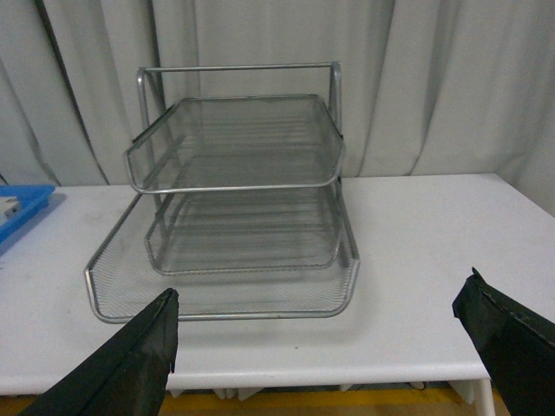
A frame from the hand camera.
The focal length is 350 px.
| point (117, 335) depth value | 7.8 centimeters |
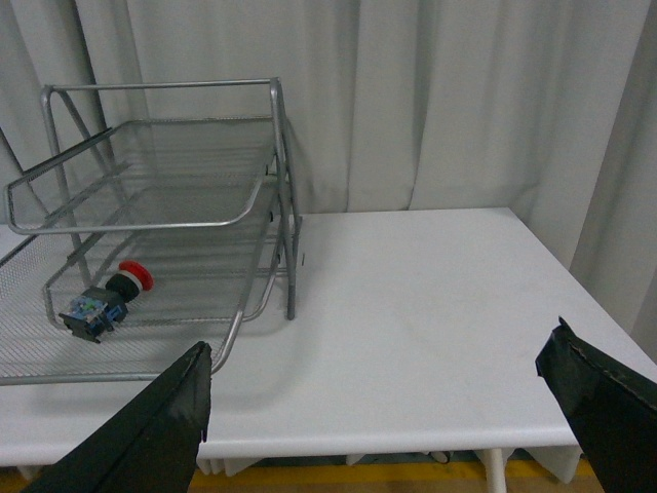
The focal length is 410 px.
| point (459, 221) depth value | 73.1 centimeters |
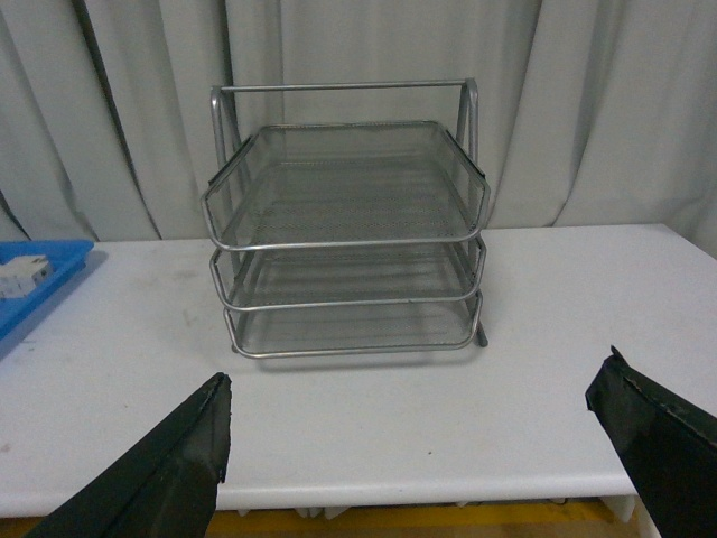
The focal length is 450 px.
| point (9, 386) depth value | 47.9 centimeters |
